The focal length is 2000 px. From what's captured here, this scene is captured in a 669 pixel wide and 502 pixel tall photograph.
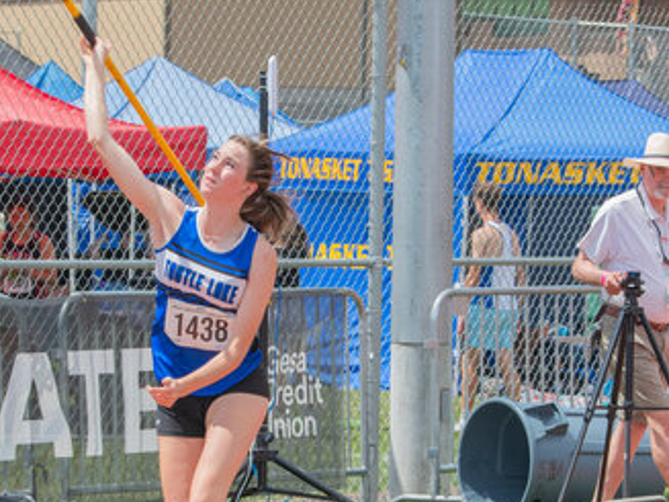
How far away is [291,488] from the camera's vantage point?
11521 millimetres

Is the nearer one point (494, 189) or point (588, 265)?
point (588, 265)

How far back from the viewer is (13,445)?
34.0 feet

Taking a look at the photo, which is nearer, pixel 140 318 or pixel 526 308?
pixel 140 318

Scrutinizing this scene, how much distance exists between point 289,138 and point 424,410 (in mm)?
8326

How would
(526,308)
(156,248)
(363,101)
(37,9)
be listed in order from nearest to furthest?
(156,248) → (526,308) → (363,101) → (37,9)

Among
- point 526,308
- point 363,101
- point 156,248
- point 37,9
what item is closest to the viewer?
point 156,248

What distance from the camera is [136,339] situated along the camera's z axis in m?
10.8

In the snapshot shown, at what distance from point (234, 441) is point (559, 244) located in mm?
13375

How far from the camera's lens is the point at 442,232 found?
444 inches

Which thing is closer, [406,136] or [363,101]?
[406,136]

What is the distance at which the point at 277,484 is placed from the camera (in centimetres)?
1156

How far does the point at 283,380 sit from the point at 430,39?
81.4 inches

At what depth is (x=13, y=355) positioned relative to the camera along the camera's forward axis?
10.4 metres

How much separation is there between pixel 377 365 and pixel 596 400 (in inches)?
55.4

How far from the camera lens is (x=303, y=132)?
19.6m

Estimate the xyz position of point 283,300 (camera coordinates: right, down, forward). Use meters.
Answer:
(-0.29, 0.28, 11.30)

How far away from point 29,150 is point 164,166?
1910 millimetres

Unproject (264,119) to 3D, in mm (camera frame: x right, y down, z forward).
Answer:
(-542, -1022, 15632)

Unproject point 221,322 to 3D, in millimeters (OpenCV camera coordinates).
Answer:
(-404, 258, 7197)

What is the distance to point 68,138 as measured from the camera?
16258mm

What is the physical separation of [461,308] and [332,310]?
79cm

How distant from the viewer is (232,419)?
7142mm
